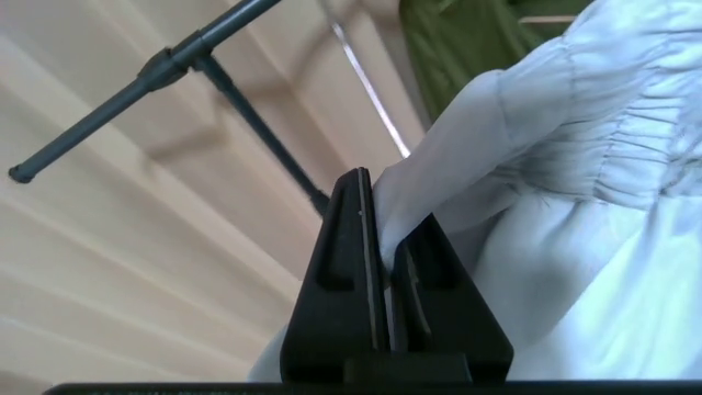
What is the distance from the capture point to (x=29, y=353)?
99.3 centimetres

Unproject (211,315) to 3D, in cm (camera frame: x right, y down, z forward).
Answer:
(-38.1, 33.3, 101.5)

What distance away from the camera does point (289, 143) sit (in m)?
0.73

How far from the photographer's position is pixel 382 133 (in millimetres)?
741

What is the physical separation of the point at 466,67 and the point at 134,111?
0.58 meters

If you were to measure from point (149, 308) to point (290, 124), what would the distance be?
645mm

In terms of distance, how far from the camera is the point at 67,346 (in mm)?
1001

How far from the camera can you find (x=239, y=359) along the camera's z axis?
47.98 inches

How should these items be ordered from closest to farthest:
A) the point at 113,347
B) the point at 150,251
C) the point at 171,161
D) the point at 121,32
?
the point at 121,32 < the point at 171,161 < the point at 150,251 < the point at 113,347

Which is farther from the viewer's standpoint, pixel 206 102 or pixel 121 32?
pixel 206 102

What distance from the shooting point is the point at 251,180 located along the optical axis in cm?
79.2

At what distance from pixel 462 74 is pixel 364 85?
175mm

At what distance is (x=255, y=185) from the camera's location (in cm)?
80.2

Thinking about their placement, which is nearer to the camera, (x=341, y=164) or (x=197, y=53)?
(x=197, y=53)

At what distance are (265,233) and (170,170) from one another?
0.26 meters

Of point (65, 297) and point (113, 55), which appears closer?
point (113, 55)

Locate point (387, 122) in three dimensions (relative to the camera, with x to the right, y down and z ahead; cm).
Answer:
(8.3, -15.1, 72.1)

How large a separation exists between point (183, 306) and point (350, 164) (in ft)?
1.96

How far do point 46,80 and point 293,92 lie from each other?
0.39 metres

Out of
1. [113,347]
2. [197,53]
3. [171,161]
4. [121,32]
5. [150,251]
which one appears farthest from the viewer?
[113,347]

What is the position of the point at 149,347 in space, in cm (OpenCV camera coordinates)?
(-58.8, 44.9, 107.4)

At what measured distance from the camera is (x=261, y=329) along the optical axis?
3.687 feet

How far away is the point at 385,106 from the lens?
69.5cm
